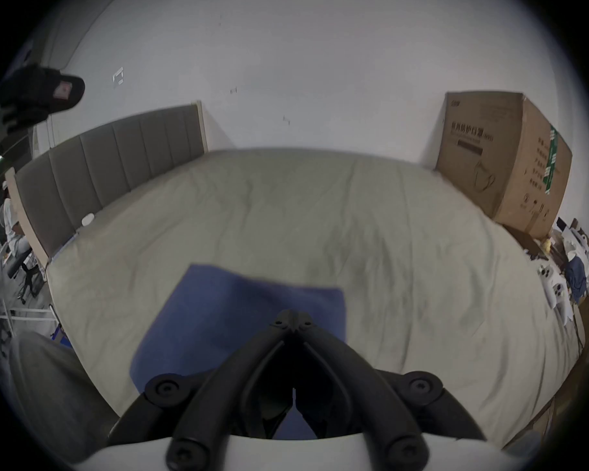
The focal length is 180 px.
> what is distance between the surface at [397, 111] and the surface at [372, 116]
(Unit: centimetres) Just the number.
15.4
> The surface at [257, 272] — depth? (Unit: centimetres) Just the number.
25.5
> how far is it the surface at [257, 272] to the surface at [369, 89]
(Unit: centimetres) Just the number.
106.0
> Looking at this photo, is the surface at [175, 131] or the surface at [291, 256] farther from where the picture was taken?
surface at [175, 131]
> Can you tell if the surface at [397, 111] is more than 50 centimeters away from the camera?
yes
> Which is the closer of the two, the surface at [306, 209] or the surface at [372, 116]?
surface at [306, 209]
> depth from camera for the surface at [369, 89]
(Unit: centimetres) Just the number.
72.6
